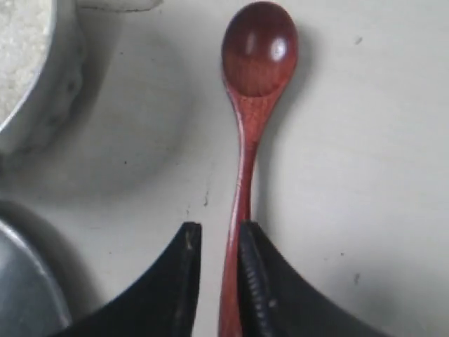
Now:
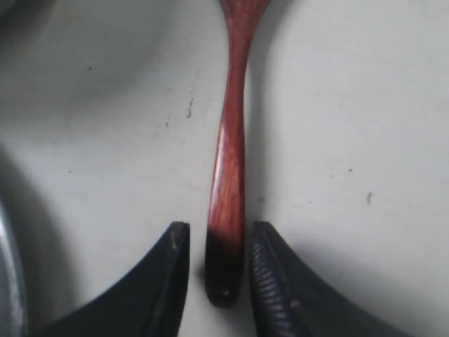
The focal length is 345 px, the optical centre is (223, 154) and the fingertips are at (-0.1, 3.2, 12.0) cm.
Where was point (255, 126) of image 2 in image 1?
[262, 213]
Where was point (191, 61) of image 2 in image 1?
[207, 156]
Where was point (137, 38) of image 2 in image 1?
[162, 136]
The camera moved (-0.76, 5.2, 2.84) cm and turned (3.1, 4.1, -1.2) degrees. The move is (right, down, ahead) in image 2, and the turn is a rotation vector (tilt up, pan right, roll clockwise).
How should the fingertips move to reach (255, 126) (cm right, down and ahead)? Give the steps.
In image 1: (262, 213)
Lens distortion: small
With the camera's turn undone = (262, 213) rotated by (-3.1, -4.1, 1.2) degrees = (236, 233)
Shift in y = 233 − 126 = 107 px
Pixels from centre = 233 − 154 = 79 px
Depth = (focal length × move down − pixels from centre × move ahead) ÷ shift = (345 × 5.2 − 79 × 2.84) ÷ 107 = (1794 − 224.36) ÷ 107 = 1569.64 ÷ 107 = 14.7 cm
Right of the camera = (x − centre x) × depth ÷ focal length = (255 − 223) × 14.7 ÷ 345 = 1.4 cm
Down from the camera = (y − centre y) × depth ÷ focal length = (126 − 154) × 14.7 ÷ 345 = -1.2 cm
Offset = (right, down, depth) − fingertips = (1.4, -1.2, 14.7) − (-0.1, 3.2, 12.0) = (1.5, -4.4, 2.7) cm
Between the fingers? no
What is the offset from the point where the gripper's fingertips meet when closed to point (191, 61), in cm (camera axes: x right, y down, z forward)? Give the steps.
In image 1: (207, 156)
Lens distortion: small
With the camera's turn undone = (207, 156) rotated by (-3.1, -4.1, 1.2) degrees = (182, 174)
Shift in y = 174 − 61 = 113 px
Pixels from centre = 174 − 154 = 20 px
Depth = (focal length × move down − pixels from centre × move ahead) ÷ shift = (345 × 5.2 − 20 × 2.84) ÷ 113 = (1794 − 56.8) ÷ 113 = 1737.2 ÷ 113 = 15.4 cm
Right of the camera = (x − centre x) × depth ÷ focal length = (191 − 223) × 15.4 ÷ 345 = -1.4 cm
Down from the camera = (y − centre y) × depth ÷ focal length = (61 − 154) × 15.4 ÷ 345 = -4.2 cm
Offset = (right, down, depth) − fingertips = (-1.4, -4.2, 15.4) − (-0.1, 3.2, 12.0) = (-1.3, -7.4, 3.4) cm
Between the fingers? no
